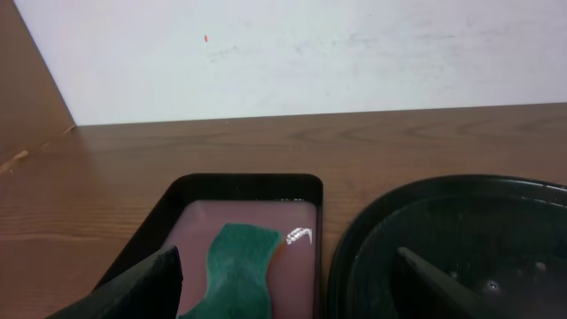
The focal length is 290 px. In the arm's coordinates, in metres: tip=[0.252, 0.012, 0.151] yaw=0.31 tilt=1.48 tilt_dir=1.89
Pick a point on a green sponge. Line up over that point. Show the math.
Green sponge: pixel (244, 244)
Where the gripper would land: below the image
Gap right in the image ≈ -0.049 m
Gap up in the image ≈ 0.132 m
Image right, in the arm's axes = (cos(yaw), sin(yaw)) = (cos(0.31), sin(0.31)) = (0.952, 0.305)
Image up, in the arm's axes = (-sin(yaw), cos(yaw)) = (-0.305, 0.952)
Move = gap right × image right + gap up × image up = -0.049 × (0.952, 0.305) + 0.132 × (-0.305, 0.952) = (-0.087, 0.111) m
New position = tip + move = (0.252, 0.012) + (-0.087, 0.111) = (0.165, 0.123) m
Length of the move = √((-0.087)² + 0.111²) = 0.141 m
Lined up already (within 0.02 m)? 0.141 ≥ 0.02, so no
